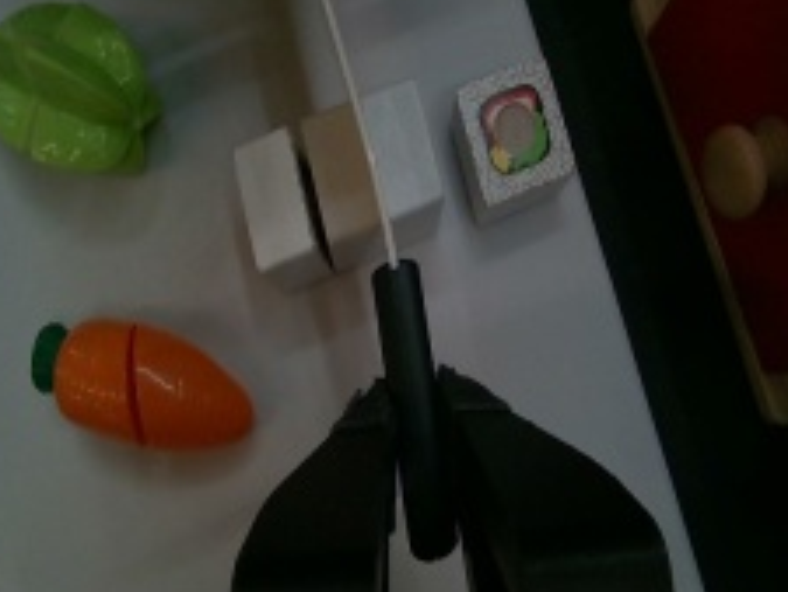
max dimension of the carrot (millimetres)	107
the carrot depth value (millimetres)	242
